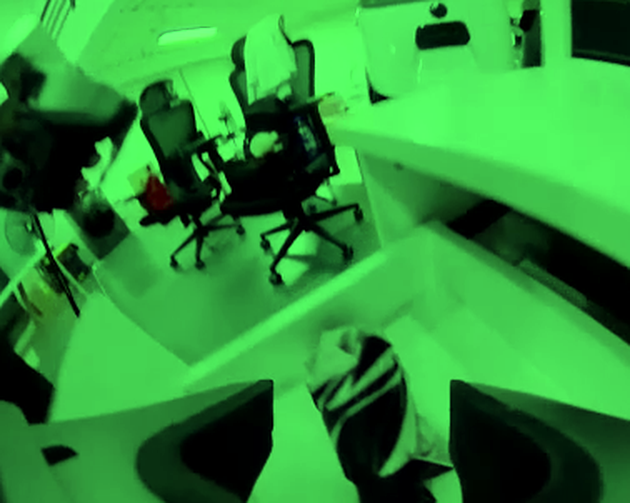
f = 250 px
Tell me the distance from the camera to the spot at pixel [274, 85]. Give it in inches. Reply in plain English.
It's about 44.2 in away.
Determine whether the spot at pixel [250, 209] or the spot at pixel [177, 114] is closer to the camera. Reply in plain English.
That's the spot at pixel [250, 209].
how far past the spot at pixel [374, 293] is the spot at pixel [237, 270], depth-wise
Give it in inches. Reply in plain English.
Depth difference is 55.8 in.
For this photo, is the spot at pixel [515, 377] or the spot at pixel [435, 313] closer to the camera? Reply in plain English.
The spot at pixel [515, 377] is in front.
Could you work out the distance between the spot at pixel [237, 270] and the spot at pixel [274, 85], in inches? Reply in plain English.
Around 43.6 in, point to point.
